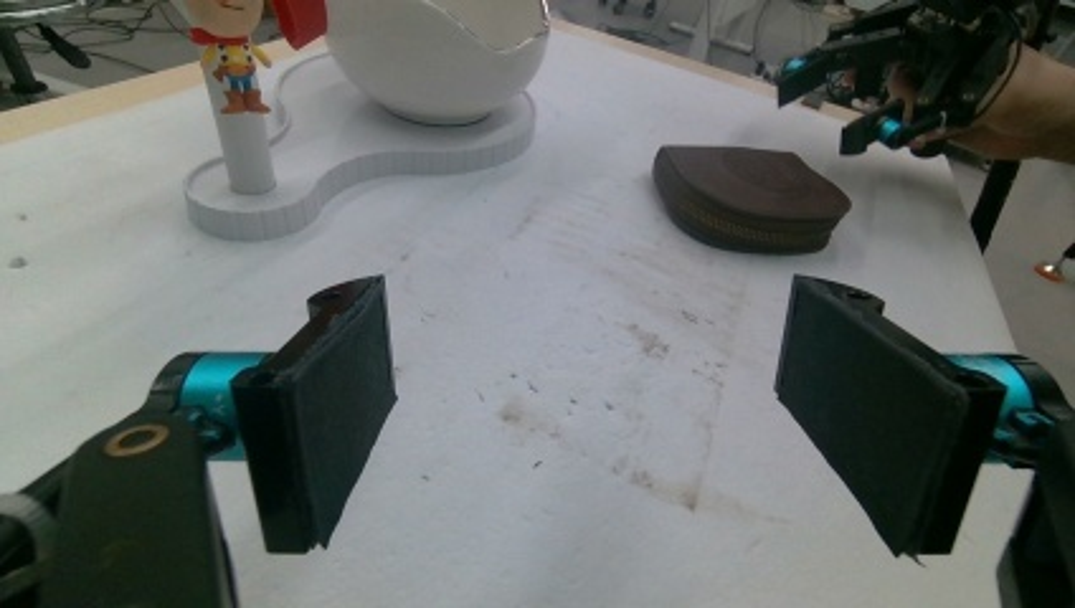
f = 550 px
- Please say which way the brown leather zip pouch must be moved horizontally for it to be centred in this photo.
- Left
- Left or right: which way does the white egg-shaped bowl at (437, 49) travel to reach the brown leather zip pouch in this shot?
- Right
- To head to the white egg-shaped bowl at (437, 49), should the brown leather zip pouch move down or up in the image?
- Up
